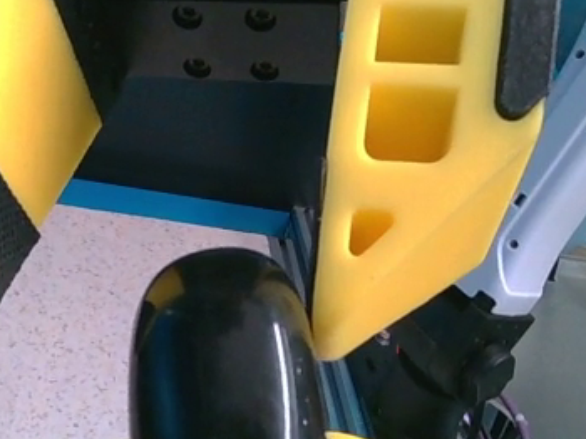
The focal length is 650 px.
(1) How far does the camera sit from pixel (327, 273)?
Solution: 3.2 inches
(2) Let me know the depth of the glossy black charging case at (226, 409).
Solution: 2.2 inches
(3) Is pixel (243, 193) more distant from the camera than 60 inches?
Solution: no
